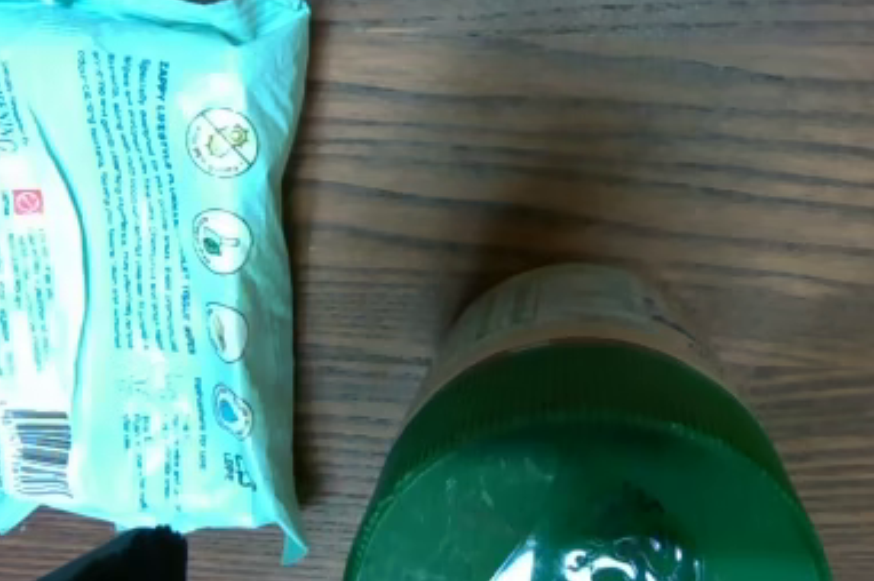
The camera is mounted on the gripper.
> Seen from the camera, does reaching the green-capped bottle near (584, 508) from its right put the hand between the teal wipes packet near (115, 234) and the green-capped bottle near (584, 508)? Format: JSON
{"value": "no"}
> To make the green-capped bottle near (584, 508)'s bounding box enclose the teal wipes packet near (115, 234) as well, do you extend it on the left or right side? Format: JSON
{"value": "left"}
